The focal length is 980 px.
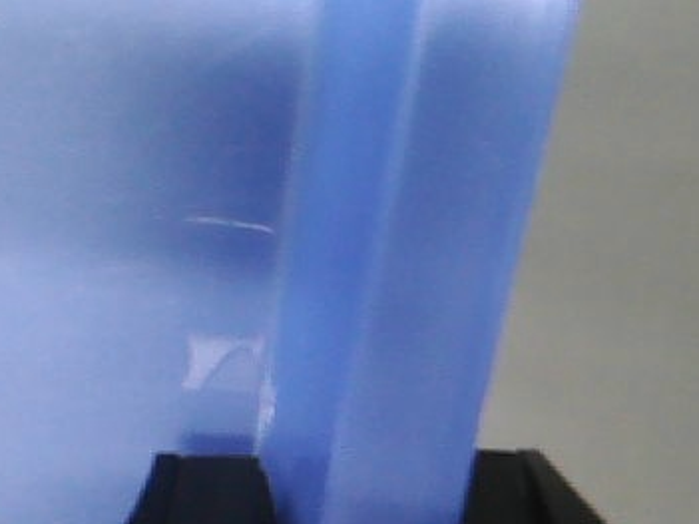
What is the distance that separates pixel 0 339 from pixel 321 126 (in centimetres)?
5.7

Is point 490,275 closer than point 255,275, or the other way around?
point 490,275

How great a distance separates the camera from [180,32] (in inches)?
5.21

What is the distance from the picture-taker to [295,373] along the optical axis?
0.442ft

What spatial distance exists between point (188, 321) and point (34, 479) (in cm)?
3.6

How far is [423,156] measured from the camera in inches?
3.67

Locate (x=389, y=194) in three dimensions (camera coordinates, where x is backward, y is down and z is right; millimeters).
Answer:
(-96, -7, 4)

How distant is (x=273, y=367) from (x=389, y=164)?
2.23 inches

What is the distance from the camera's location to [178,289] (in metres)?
0.14

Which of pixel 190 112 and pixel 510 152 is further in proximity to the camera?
pixel 190 112

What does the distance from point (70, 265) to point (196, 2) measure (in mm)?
42

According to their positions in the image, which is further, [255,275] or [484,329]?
[255,275]

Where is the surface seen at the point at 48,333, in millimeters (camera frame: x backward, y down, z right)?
(-145, 11, -44)

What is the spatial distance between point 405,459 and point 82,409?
72 mm

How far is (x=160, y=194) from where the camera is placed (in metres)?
0.14

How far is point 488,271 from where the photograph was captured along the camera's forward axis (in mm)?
96

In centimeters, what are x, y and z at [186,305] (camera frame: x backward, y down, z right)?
(-14.5, 0.6, -2.4)

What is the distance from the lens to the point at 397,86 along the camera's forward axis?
96 mm

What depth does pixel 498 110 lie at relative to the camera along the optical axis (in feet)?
0.30

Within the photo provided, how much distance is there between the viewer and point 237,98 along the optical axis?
136 millimetres
